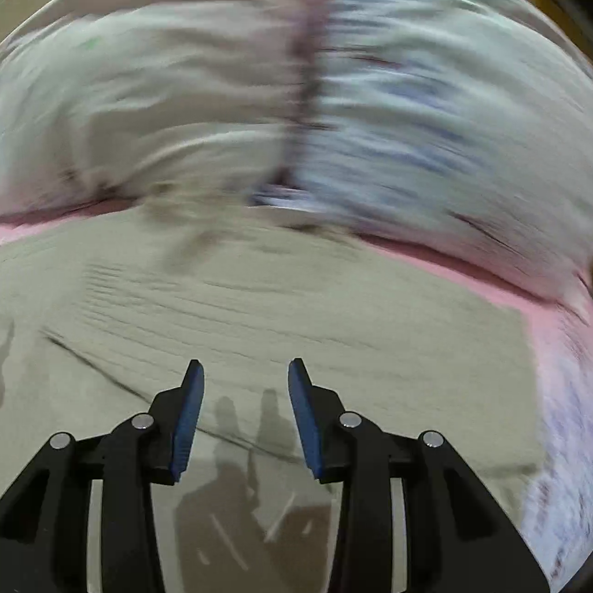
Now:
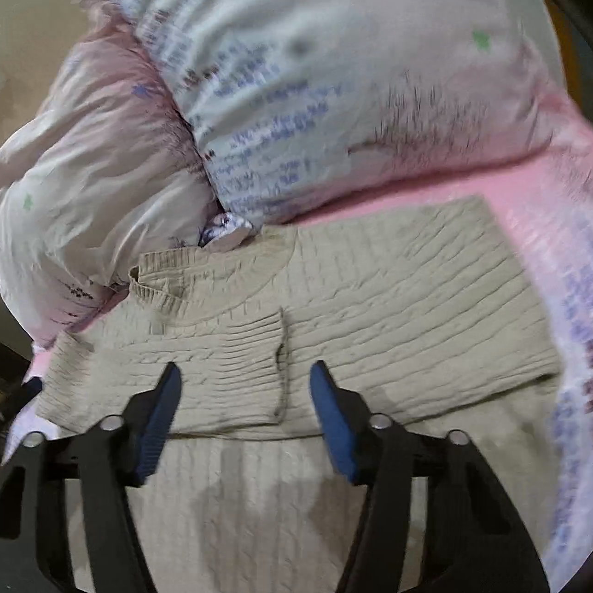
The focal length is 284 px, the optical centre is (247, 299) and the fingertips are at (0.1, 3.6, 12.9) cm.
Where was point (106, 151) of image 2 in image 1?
[231, 46]
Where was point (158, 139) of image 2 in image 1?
[284, 75]
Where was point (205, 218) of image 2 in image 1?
[269, 180]
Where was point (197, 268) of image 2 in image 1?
[240, 225]
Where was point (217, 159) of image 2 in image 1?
[335, 136]
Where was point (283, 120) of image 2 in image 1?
[422, 151]
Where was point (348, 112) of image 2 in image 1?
[472, 185]
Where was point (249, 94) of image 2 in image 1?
[409, 109]
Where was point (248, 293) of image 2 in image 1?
[295, 284]
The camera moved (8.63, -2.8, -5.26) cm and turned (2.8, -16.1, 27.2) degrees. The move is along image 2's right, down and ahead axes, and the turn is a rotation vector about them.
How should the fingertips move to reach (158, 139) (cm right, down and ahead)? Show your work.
Same point in image 1: (284, 75)
Lens distortion: noticeable, but triangulation still works here
Without the rotation = (284, 75) rotated by (-2.8, 16.1, -27.2) degrees = (258, 81)
Disparity in x = 258 − 158 = 100 px
Pixels from centre = 258 − 247 = 11 px
Depth = (focal length × move right − pixels from centre × move ahead) / disparity = (284 × 8.63 − 11 × (-5.26)) / 100 = (2450.92 − (-57.86)) / 100 = 2508.78 / 100 = 25.1 cm
Right of the camera ≈ -9.2 cm
Down from the camera ≈ -16.6 cm
From the fingertips = (right, down, depth) − fingertips = (-9.2, -16.6, 25.1) − (0.1, 3.6, 12.9) = (-9.3, -20.2, 12.2) cm
Would the fingertips close on that exact spot? no
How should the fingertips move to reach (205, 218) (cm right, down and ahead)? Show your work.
Same point in image 1: (269, 180)
Lens distortion: small
Without the rotation = (269, 180) rotated by (-2.8, 16.1, -27.2) degrees = (292, 176)
Disparity in x = 292 − 205 = 87 px
Pixels from centre = 292 − 247 = 45 px
Depth = (focal length × move right − pixels from centre × move ahead) / disparity = (284 × 8.63 − 45 × (-5.26)) / 87 = (2450.92 − (-236.7)) / 87 = 2687.62 / 87 = 30.9 cm
Right of the camera ≈ -4.7 cm
Down from the camera ≈ -9.2 cm
From the fingertips = (right, down, depth) − fingertips = (-4.7, -9.2, 30.9) − (0.1, 3.6, 12.9) = (-4.8, -12.8, 18.0) cm
Would the fingertips close on that exact spot? no
